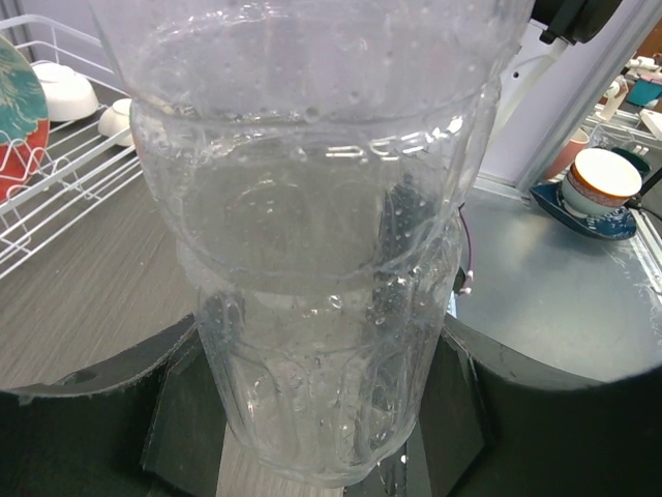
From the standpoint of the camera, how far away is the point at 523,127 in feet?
2.382

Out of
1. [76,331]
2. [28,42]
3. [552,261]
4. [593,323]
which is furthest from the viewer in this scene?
[28,42]

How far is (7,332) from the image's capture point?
41.3cm

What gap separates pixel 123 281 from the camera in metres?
0.484

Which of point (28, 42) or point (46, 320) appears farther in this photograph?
point (28, 42)

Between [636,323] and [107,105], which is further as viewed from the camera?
[107,105]

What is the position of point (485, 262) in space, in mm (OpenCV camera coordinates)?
(248, 19, 654)

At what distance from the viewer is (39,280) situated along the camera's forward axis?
461 mm

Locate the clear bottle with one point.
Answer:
(310,259)

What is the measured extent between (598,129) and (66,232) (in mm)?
1067

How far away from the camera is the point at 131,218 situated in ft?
1.811

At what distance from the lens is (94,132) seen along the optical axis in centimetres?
64.4

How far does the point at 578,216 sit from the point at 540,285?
18.8cm

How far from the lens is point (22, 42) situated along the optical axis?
0.760 meters

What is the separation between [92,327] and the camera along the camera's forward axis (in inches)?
17.21

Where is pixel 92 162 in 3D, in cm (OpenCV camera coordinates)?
(-35.8, -13.3, 60.2)

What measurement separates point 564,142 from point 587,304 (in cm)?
29.5

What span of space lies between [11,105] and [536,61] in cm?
59.5
